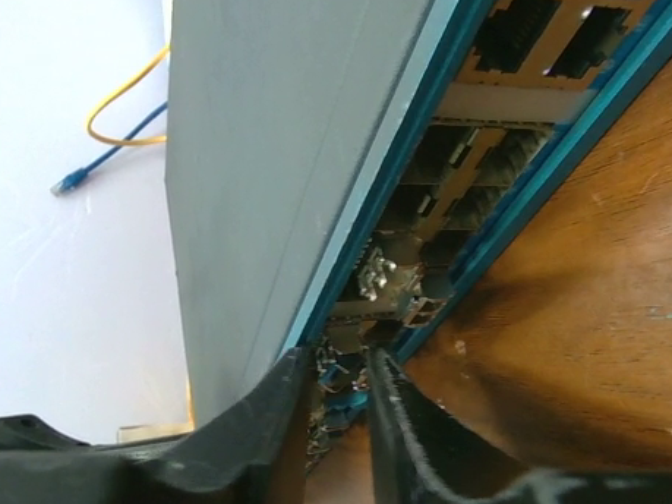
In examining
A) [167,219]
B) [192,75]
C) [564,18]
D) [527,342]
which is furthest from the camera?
[167,219]

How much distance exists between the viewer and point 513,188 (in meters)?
0.112

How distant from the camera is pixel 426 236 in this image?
11.9 cm

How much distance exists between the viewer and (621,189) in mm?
100

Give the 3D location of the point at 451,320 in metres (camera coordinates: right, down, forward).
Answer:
(0.031, 0.018, 0.153)

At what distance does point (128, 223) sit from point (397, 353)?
553mm

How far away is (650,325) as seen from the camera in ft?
0.309

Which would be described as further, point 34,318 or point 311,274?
point 34,318

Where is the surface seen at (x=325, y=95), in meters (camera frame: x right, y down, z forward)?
(-0.002, -0.030, 0.113)

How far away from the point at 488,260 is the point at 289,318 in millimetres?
50

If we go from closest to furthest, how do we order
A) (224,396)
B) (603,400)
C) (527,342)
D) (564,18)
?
1. (564,18)
2. (603,400)
3. (527,342)
4. (224,396)

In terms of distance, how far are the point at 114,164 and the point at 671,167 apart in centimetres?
65.5

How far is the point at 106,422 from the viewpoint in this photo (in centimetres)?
60.7

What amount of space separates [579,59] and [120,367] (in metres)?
0.619

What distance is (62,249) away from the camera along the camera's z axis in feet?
2.051

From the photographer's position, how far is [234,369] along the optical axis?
22.2cm

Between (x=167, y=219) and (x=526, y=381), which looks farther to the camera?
(x=167, y=219)

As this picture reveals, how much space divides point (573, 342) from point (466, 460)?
47mm

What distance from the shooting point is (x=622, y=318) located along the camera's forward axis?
0.327 feet

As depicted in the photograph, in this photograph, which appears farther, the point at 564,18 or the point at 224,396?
the point at 224,396

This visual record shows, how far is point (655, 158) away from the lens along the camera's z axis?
0.093 metres

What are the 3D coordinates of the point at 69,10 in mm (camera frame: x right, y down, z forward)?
(-305, -275, 676)

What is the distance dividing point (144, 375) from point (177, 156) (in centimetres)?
35.2
